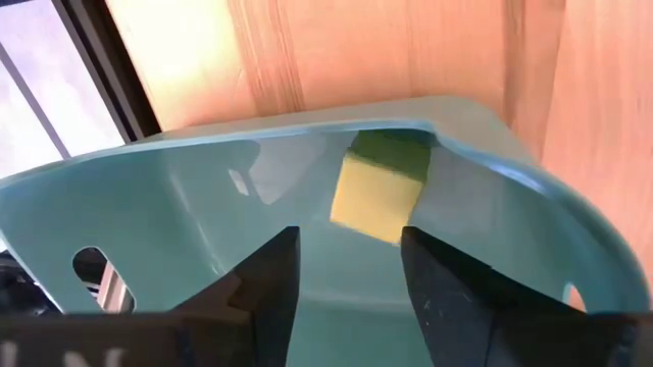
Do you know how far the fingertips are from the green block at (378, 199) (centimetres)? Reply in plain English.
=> The green block at (378, 199) lies roughly 1.8 centimetres from the fingertips.
